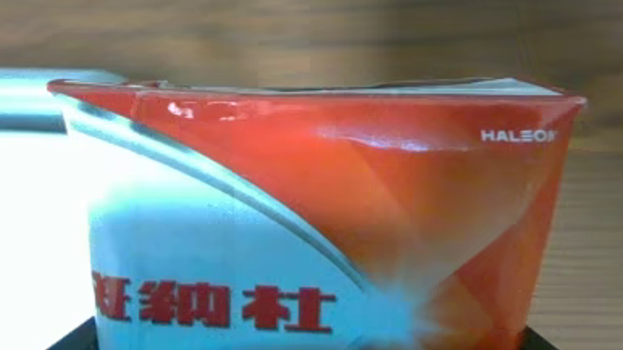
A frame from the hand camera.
**Question:** What depth would a depth sensor at the camera report for point 165,105 (centimeters)? Roughly is fine. Don't use digits.
**Answer:** Seven centimetres.

**Question:** Nearer to camera: point 615,47, or point 330,133?
**Answer:** Point 330,133.

**Question:** Estimate the distance from the camera to point 197,105. (in centimeters) Roughly is fine. Don't use digits.
**Answer:** Seven centimetres.

**Question:** Less than 4 centimetres from the camera: is that where point 268,344 is? Answer yes or no.
**Answer:** No.

